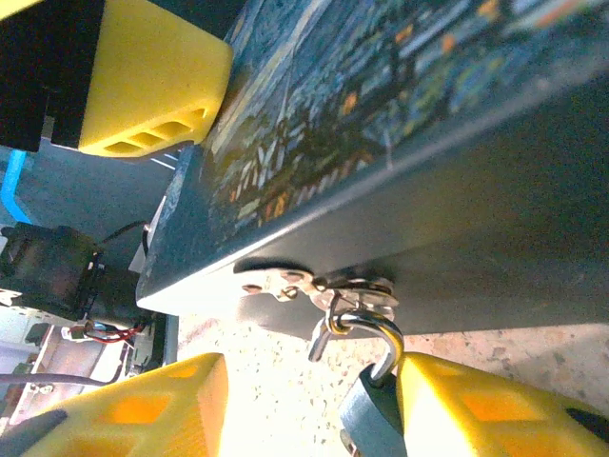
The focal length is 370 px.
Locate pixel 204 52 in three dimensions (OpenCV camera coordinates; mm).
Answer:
(-29, -52, 107)

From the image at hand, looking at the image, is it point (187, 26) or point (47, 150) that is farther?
point (47, 150)

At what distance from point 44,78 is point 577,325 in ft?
0.585

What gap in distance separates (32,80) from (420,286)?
14.3 cm

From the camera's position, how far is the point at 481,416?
69 mm

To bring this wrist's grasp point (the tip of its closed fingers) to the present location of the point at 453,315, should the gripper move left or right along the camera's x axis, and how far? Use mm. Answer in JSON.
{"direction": "right", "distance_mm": 34}

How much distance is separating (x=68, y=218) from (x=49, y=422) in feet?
2.360

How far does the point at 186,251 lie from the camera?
99mm

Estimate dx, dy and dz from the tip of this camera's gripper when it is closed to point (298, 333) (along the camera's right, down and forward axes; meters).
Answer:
(-0.004, 0.002, 0.043)

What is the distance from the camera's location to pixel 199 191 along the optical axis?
10.8 cm

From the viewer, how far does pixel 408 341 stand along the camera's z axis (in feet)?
0.395

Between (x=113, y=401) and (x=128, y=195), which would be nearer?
(x=113, y=401)

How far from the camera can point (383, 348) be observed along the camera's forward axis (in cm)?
12.9

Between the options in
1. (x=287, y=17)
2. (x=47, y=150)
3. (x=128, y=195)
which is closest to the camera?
(x=287, y=17)

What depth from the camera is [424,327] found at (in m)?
0.106

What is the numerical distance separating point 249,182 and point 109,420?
2.00 inches

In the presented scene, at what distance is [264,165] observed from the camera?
0.237 ft

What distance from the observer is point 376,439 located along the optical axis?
0.307ft

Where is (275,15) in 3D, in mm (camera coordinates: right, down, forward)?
(-8, -60, 103)

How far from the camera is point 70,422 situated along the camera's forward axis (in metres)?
0.062

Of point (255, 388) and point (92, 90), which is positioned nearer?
point (92, 90)

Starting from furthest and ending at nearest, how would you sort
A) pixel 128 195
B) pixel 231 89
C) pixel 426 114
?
pixel 128 195 → pixel 231 89 → pixel 426 114

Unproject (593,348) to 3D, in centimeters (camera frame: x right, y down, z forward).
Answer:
(6.2, 2.5, 8.0)

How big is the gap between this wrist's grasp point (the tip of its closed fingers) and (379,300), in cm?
2.9

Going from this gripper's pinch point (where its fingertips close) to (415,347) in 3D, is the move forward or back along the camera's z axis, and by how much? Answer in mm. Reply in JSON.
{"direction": "forward", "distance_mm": 25}

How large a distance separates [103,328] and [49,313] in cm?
6.8

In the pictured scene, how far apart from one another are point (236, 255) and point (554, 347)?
76 millimetres
